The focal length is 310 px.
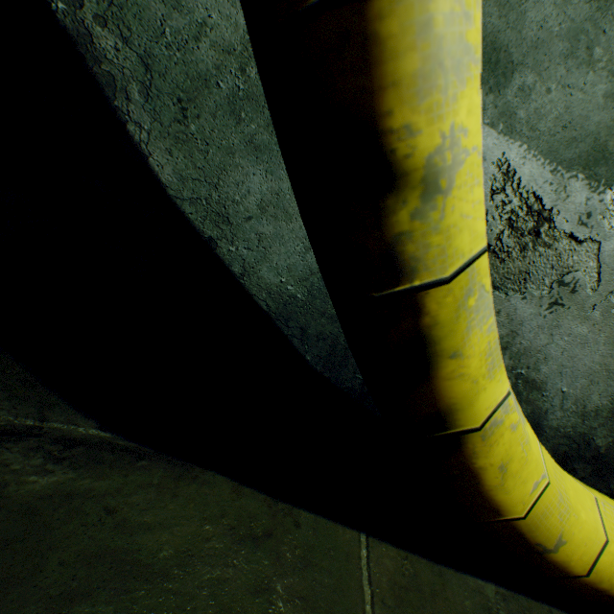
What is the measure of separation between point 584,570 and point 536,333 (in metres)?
0.99

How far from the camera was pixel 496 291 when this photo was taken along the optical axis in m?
1.62

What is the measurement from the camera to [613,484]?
63.6 inches

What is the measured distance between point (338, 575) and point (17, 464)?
1053mm

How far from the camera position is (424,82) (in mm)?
483

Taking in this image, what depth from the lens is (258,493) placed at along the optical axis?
114 cm

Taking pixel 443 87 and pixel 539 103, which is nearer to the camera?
pixel 443 87

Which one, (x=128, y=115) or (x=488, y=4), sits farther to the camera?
(x=488, y=4)

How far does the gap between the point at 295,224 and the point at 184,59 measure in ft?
2.26

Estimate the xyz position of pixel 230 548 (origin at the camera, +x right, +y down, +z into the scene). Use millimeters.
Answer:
(-241, 763, 970)

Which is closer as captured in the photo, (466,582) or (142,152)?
(142,152)

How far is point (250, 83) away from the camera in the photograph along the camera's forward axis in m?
1.19

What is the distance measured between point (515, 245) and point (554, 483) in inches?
43.8

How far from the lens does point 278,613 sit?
0.90 meters

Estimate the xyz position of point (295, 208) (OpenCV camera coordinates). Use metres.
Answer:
(-0.05, -0.42, 1.32)

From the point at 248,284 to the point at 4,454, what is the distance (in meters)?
0.90

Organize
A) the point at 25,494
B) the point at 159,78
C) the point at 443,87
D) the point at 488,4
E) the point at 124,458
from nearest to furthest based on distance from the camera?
the point at 443,87 < the point at 25,494 < the point at 124,458 < the point at 159,78 < the point at 488,4

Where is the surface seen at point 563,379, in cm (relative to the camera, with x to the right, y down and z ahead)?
(138, 39, 165)

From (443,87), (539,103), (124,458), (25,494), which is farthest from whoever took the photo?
(539,103)

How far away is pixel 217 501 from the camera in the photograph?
105cm

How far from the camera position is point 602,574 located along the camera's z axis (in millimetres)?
1132

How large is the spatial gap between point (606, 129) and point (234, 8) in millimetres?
1905

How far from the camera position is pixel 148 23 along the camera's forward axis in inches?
40.7
